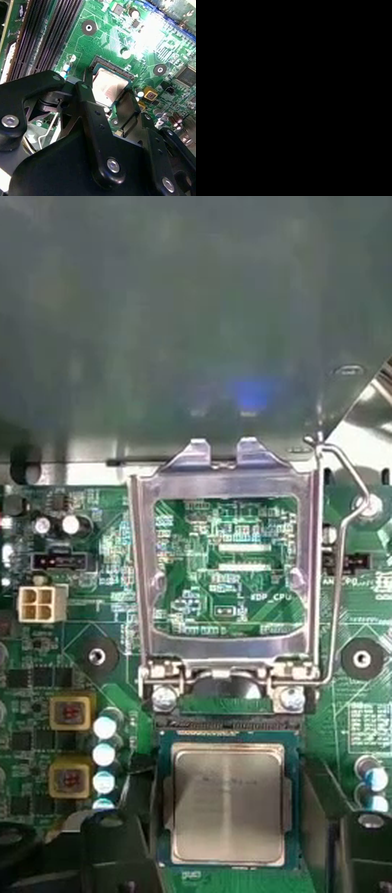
Question: What's the distance to the cpu at (108, 86) from the camera position? A rough figure will do. Reply in plain English.
Answer: It's roughly 149 millimetres from the lens.

Question: is the point at (159, 157) further away than 130 millimetres from cam
Write 1 for yes and 0 for no.
Answer: 0

Question: I need to know which of the point at (105, 137) and the point at (34, 10) is farther from the camera. Reply in plain English.
Answer: My answer is the point at (34, 10).

Question: camera to the point at (0, 87) distance pls
A rough figure will do. Reply in plain English.
Answer: The depth is 77 millimetres.

Question: In terms of distance to the camera, which is greater: the point at (65, 168) or the point at (137, 145)? Reply in plain English.
Answer: The point at (137, 145) is the more distant one.

Question: Looking at this photo, what's the depth of the point at (65, 107)? A rough figure will do. Reply in plain English.
Answer: Looks like 111 millimetres.

